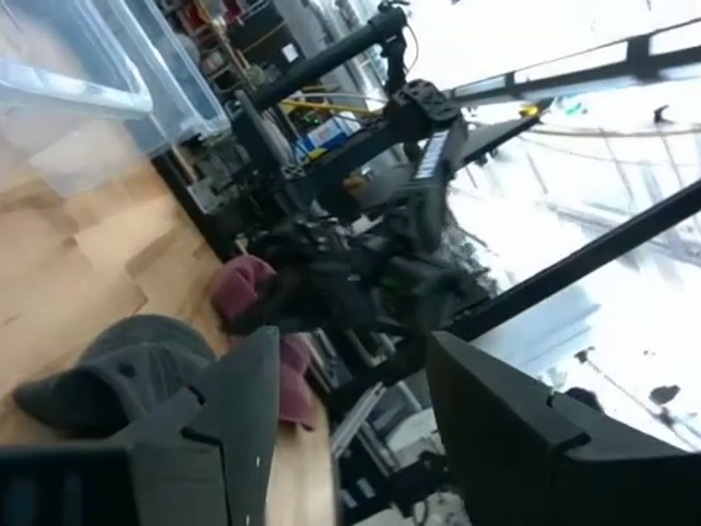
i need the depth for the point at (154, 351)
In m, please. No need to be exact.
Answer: About 0.31 m.
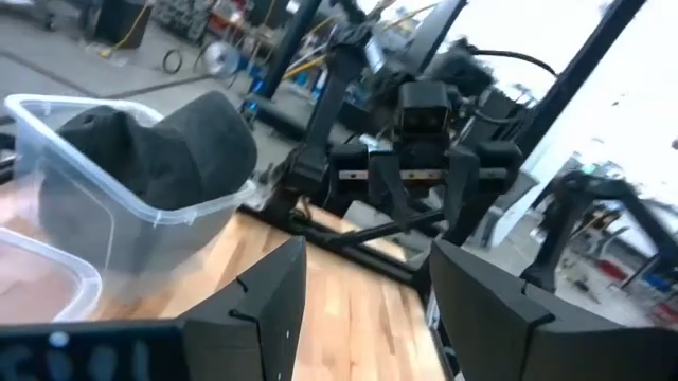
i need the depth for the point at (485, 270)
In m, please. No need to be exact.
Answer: About 0.08 m.
